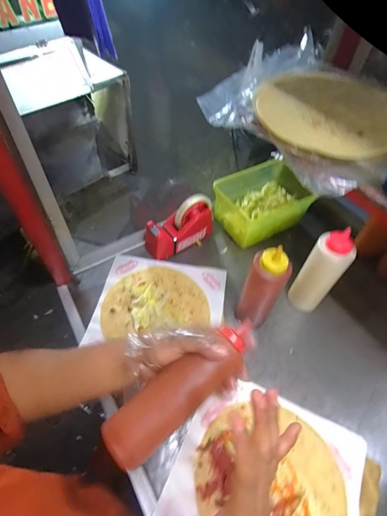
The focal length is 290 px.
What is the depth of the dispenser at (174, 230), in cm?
65.1
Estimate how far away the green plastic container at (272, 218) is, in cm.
71.4
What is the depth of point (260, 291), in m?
0.48
